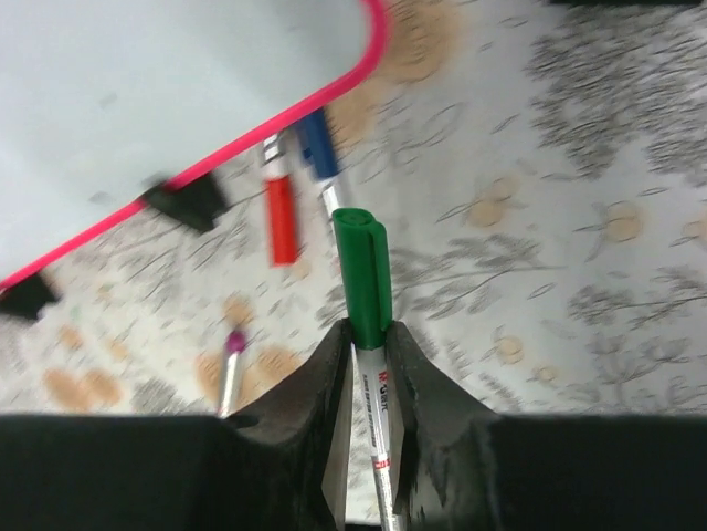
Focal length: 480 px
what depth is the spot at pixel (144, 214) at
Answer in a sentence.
The camera sees the spot at pixel (144, 214) at a depth of 243 mm.
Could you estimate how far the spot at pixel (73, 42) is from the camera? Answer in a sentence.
The spot at pixel (73, 42) lies at roughly 133 mm from the camera.
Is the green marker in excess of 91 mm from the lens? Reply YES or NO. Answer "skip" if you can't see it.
YES.
